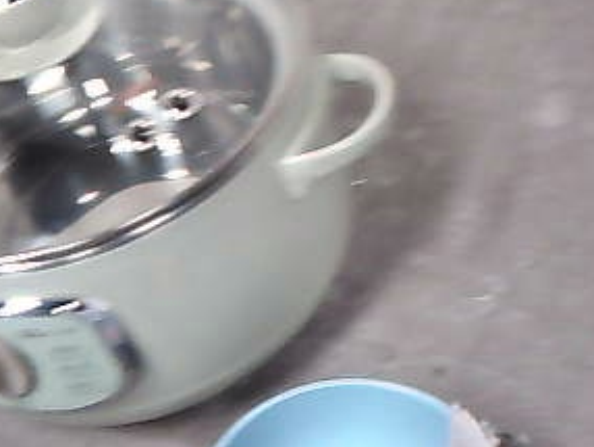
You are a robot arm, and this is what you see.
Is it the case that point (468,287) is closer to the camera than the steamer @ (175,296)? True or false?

false

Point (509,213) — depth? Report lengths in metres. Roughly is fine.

0.51 metres

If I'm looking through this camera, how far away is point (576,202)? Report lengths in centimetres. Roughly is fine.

51 centimetres

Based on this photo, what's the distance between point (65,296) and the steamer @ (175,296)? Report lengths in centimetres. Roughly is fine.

5 centimetres

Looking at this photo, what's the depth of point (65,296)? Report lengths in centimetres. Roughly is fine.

37 centimetres

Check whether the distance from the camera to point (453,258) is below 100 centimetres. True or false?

true

